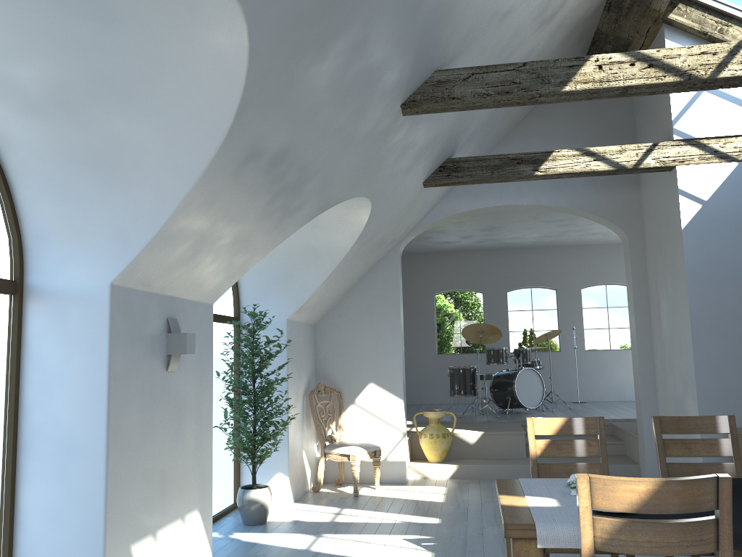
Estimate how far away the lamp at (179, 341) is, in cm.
393.2
